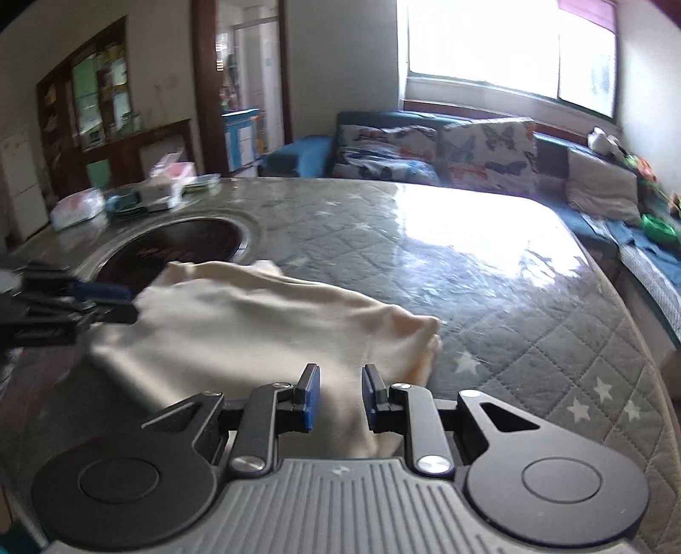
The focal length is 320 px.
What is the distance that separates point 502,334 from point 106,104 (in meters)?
3.827

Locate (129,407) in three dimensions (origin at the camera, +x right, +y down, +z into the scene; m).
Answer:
(-0.156, 0.083, 0.187)

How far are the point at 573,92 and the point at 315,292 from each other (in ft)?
10.276

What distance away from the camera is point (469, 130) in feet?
5.179

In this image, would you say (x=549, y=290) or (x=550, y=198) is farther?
(x=550, y=198)

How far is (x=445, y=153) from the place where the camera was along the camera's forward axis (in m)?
1.692

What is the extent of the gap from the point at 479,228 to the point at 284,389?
0.405 meters

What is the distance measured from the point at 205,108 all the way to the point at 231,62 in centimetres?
164.7

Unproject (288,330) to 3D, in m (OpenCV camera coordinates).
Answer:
(-0.036, 0.025, 0.222)

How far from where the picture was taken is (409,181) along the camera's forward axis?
1.587 metres

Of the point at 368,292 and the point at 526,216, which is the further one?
the point at 526,216

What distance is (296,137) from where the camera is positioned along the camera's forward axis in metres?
2.052

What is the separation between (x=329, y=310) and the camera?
0.236 meters

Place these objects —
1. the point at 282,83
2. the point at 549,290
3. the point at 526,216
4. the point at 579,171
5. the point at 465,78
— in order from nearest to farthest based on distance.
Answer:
the point at 549,290, the point at 526,216, the point at 579,171, the point at 282,83, the point at 465,78

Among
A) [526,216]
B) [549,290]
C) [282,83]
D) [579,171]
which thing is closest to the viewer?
[549,290]

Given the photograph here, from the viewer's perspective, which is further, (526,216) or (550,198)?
(550,198)

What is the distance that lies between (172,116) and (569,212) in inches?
118.35

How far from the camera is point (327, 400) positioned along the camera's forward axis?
0.157m

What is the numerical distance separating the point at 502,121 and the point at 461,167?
1.332ft

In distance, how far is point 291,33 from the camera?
159.7cm

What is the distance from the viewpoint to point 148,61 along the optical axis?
181.6cm

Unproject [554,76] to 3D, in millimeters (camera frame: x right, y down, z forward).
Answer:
(1857, -1890, 1766)

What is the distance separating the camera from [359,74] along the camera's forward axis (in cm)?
170.7
